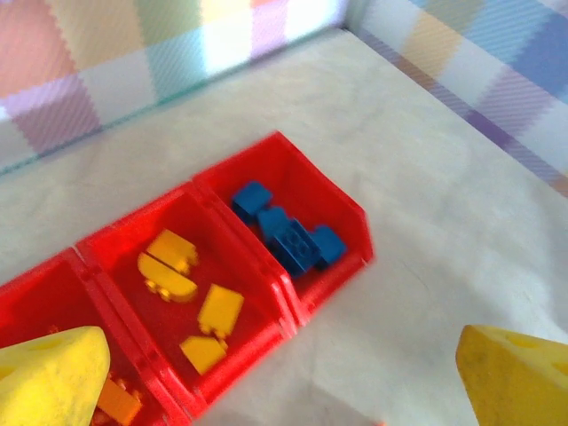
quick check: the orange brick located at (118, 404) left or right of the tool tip Left
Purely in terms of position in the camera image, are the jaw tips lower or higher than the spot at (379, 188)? Lower
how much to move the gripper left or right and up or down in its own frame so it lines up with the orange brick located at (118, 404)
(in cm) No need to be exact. Left 13 cm; down 18 cm
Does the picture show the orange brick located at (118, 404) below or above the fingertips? Below
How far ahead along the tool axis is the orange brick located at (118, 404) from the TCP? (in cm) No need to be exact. Approx. 11 cm
